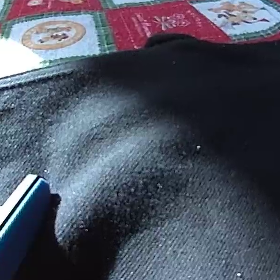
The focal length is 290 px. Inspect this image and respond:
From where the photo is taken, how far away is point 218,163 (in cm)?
12.0

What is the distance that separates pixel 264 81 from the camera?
0.463 feet

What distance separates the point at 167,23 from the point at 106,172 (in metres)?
0.161

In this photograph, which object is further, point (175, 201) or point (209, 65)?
point (209, 65)

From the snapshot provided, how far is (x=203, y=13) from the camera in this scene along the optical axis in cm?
24.1

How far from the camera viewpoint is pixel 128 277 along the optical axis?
0.323 ft

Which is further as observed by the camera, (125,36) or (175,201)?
(125,36)

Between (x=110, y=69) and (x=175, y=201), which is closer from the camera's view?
(x=175, y=201)

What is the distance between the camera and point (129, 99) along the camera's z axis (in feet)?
0.446

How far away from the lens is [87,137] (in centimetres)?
12.7

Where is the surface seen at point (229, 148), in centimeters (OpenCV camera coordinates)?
(3.9, 0.4, 12.3)

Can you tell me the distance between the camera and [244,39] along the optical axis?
20.4 centimetres

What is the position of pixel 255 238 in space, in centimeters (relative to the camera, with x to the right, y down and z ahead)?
(4.4, 4.0, 10.3)

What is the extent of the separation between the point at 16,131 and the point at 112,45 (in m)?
0.105

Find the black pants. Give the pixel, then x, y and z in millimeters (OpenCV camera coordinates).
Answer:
[224,132], at (38, -3, 127)

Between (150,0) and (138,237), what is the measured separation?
24.4cm

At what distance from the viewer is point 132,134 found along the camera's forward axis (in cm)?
12.6
